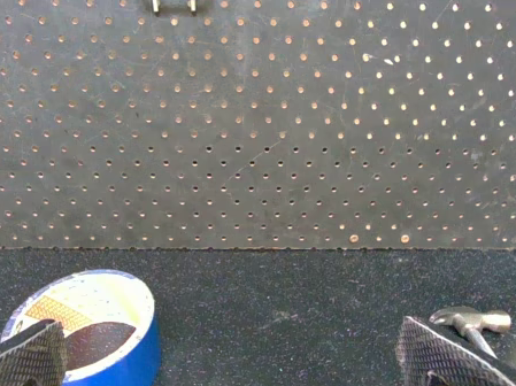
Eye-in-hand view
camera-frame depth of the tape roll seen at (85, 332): 28.6cm
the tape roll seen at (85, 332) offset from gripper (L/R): 11.5cm left
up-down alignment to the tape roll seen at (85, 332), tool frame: 14.5cm down
